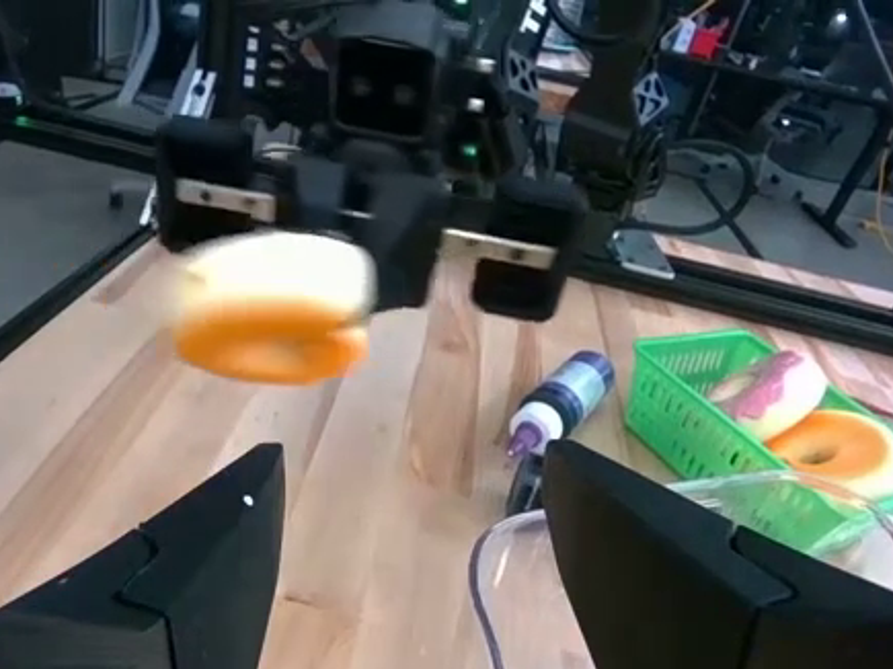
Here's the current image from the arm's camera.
Q1. Relative to the hand, does the green basket at (701, 442) fall on the left or right? Answer in a sentence.
A1. Pretty sure it's right.

Q2. How far forward along the approach axis does the doughnut at (768, 392) sit relative to the gripper's fingertips (inches)? Round it. Tell me briefly.
A2. About 9 inches along the axis.

Q3. Should you shift left or right to be lined up with the small bottle at (567, 397)? Answer in a sentence.
A3. I'd say right.

Q4. Compared with the jaws, is the doughnut at (768, 392) on the left or the right? Tell me briefly.
A4. Confirmed: right.

